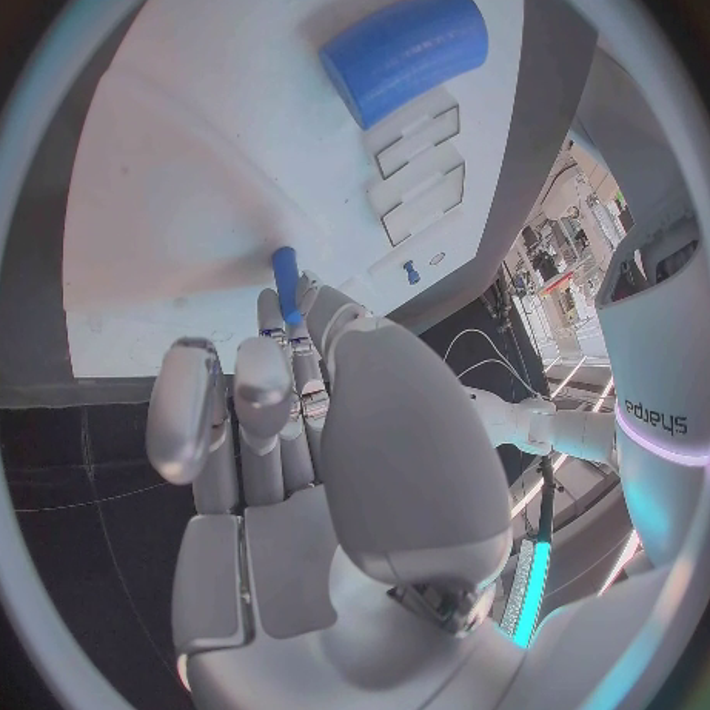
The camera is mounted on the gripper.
d_depth(the spot at pixel [516, 356], the small blue pin at [285, 281]) ... 0.51 m
the spot at pixel [479, 361] depth (from camera) ... 0.69 m
measured depth of the spot at pixel [518, 227] ... 0.28 m
the spot at pixel [502, 355] z-depth ... 0.66 m
closer one (the spot at pixel [465, 267], the spot at pixel [473, 330]) ... The spot at pixel [465, 267]
the spot at pixel [518, 216] range from camera ... 0.24 m
measured distance the spot at pixel [465, 267] to the small blue pin at [285, 281] ... 0.34 m
the spot at pixel [502, 355] / the spot at pixel [518, 216] distance ... 0.54 m
